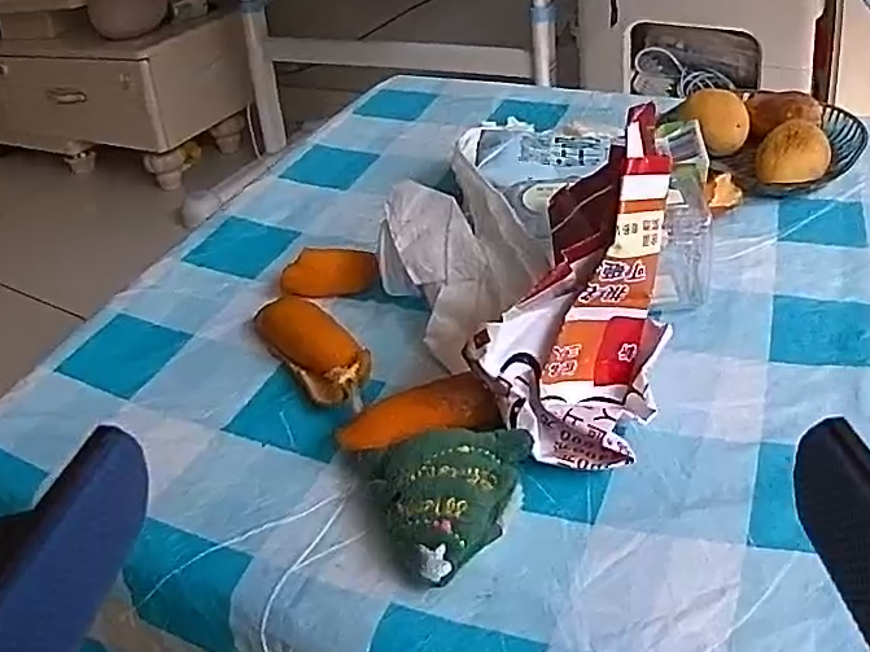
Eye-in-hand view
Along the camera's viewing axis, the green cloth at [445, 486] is 263 millimetres out.
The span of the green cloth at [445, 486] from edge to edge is 49 millimetres.
